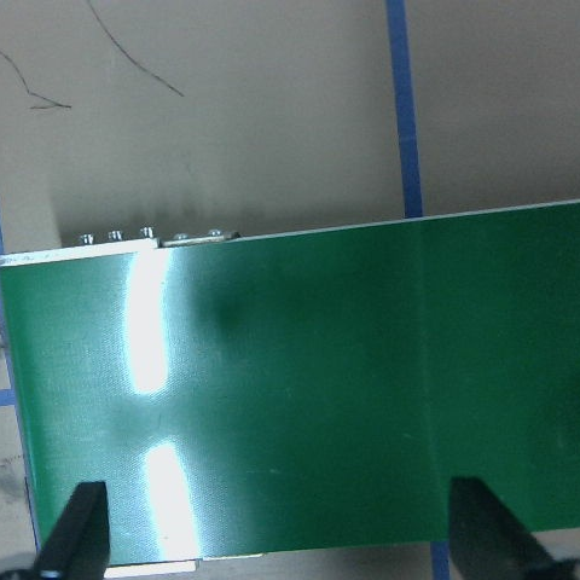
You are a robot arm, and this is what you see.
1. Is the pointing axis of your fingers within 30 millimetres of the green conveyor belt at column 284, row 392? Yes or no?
yes
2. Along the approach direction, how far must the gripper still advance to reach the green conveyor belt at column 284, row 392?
4.0 inches
